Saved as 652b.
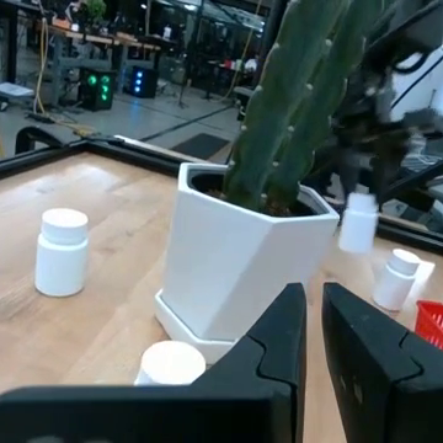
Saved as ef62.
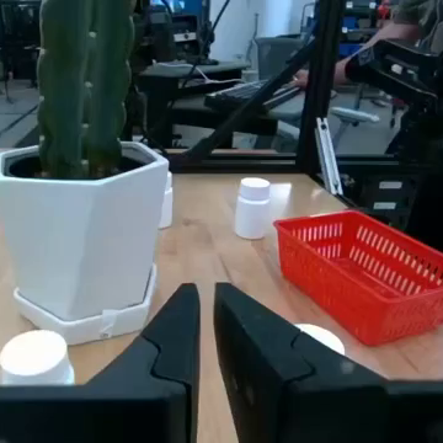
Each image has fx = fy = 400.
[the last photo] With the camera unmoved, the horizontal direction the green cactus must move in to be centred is right.
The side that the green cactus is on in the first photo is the right.
